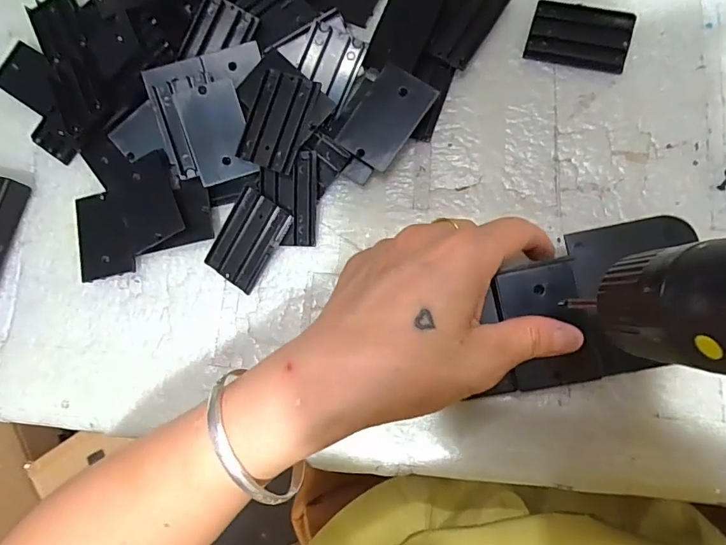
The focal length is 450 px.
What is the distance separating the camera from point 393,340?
16.6 cm

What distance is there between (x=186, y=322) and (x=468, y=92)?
21.8 cm

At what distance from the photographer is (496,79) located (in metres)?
0.267

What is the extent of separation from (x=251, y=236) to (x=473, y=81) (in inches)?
6.27

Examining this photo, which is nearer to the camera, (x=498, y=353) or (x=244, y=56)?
(x=498, y=353)

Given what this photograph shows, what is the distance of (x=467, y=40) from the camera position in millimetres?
265

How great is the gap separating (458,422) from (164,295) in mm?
190

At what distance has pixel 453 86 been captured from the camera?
270 mm

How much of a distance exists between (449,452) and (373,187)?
0.154m

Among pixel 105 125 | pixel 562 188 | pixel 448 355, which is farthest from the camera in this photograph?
pixel 105 125

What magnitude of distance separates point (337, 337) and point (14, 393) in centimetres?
24.4

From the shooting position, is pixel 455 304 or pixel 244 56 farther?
pixel 244 56

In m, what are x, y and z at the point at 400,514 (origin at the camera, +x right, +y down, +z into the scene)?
(0.027, 0.173, 0.323)

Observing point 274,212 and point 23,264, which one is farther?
point 23,264

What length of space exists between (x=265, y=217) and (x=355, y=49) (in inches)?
4.49

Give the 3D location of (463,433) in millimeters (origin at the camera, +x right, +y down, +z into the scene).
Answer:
(54, 86, 242)

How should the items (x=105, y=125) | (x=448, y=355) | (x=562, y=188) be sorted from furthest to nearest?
1. (x=105, y=125)
2. (x=562, y=188)
3. (x=448, y=355)

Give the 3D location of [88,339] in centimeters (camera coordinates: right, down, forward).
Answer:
(-17.1, 4.1, 28.3)

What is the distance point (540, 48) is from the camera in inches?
10.31

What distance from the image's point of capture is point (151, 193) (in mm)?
273

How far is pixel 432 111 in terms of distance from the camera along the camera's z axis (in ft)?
0.867

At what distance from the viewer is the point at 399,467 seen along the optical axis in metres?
0.246

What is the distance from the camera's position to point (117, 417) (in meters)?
0.275
